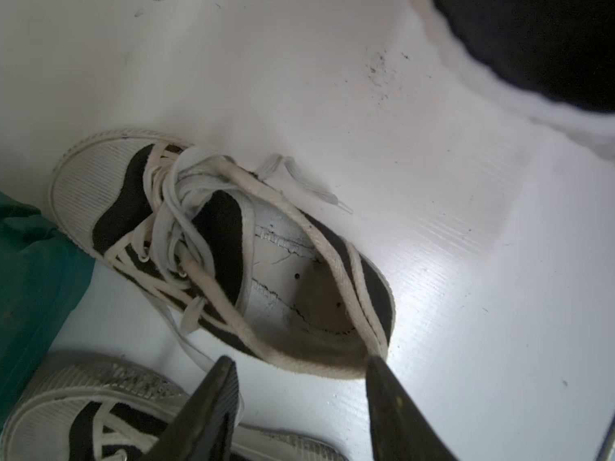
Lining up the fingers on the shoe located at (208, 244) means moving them 5 centimetres left and 1 centimetre up.
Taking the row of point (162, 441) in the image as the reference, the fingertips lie above it.
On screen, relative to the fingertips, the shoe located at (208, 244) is higher.
